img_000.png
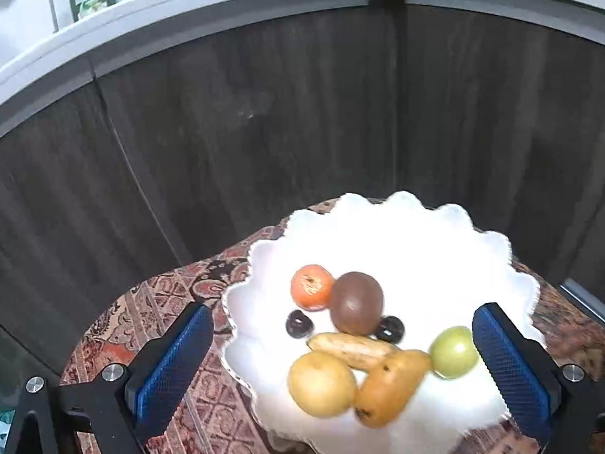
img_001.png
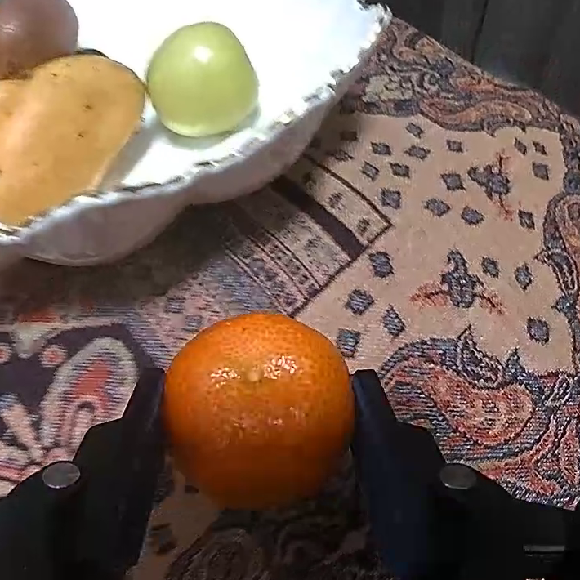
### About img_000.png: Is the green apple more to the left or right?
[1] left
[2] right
[2]

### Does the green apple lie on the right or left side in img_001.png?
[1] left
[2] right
[1]

